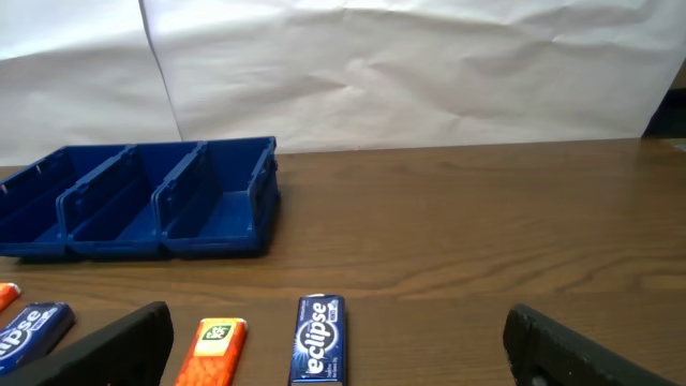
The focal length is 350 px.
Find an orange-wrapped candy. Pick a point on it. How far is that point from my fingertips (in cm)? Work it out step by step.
Where the fingertips would meet: at (342, 304), depth ~ 9.9 cm
Orange-wrapped candy: at (208, 369), depth ~ 25.1 cm
Forward = object depth - fingertip depth = 25.1 - 9.9 = 15.2 cm
Right of the fingertips ~ -9.6 cm
Down from the fingertips ~ 9.4 cm
Total distance = sqrt(forward**2 + right**2 + down**2) = sqrt(15.2**2 + (-9.6)**2 + 9.4**2) = 20.3 cm
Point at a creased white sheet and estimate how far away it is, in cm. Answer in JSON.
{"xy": [84, 94], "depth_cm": 56.5}
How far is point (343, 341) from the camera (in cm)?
25.7
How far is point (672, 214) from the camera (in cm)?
41.0
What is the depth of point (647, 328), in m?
0.280
